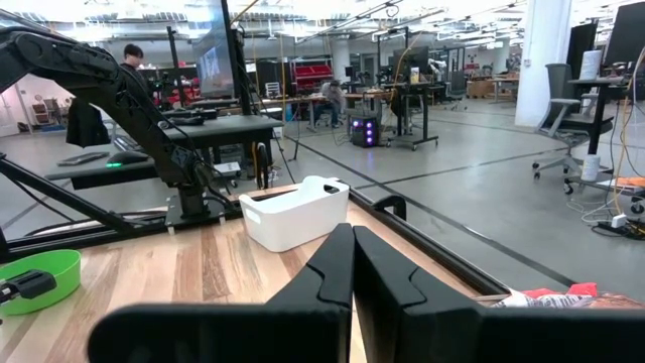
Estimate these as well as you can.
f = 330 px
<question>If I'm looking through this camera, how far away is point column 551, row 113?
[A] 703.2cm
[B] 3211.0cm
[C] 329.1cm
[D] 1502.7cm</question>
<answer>C</answer>
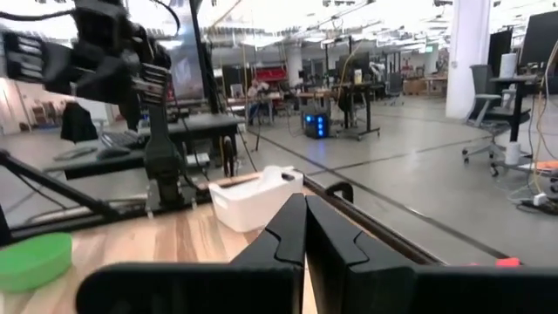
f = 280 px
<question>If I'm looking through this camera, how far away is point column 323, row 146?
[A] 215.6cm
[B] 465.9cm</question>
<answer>B</answer>
